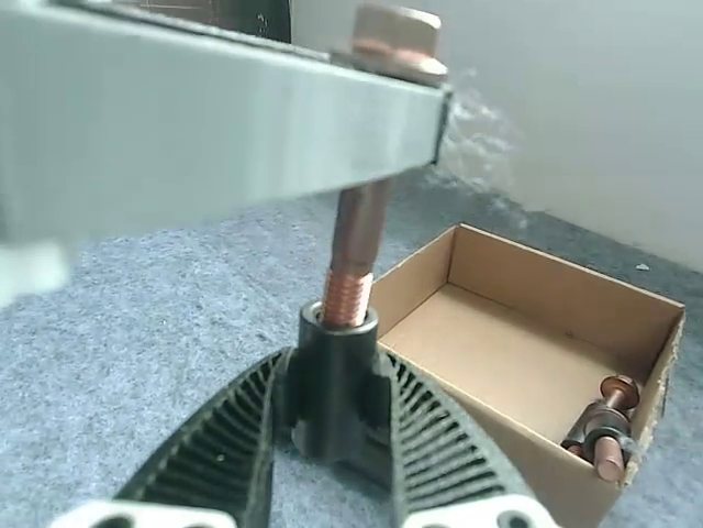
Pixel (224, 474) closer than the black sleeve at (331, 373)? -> yes
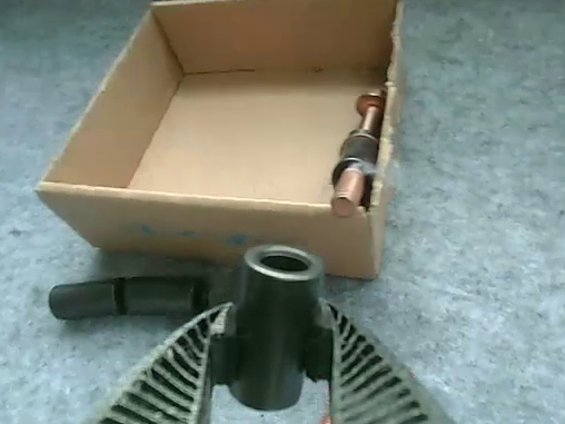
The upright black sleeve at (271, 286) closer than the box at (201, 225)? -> yes
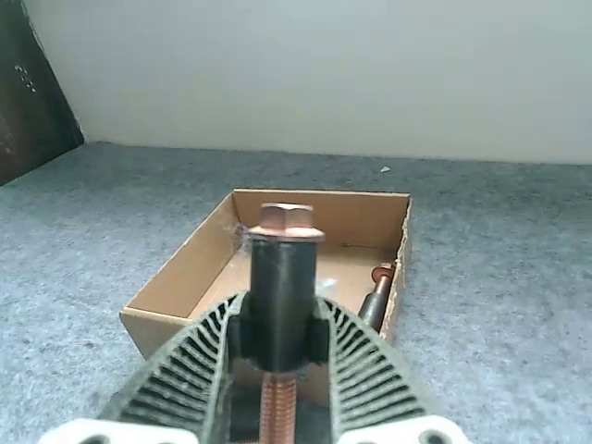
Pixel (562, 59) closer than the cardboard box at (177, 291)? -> no
